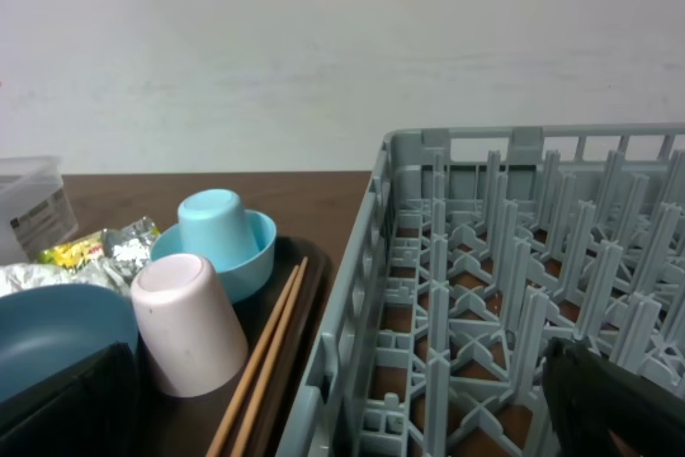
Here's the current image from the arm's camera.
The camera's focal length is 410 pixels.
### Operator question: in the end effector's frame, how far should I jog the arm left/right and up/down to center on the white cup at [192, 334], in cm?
left by 9.2 cm, down by 10.5 cm

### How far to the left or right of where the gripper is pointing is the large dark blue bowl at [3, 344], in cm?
left by 26.9 cm

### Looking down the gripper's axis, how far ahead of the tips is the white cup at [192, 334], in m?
0.144 m

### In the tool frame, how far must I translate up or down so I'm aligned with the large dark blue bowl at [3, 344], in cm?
down by 15.5 cm

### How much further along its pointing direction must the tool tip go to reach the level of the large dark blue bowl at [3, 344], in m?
0.189 m

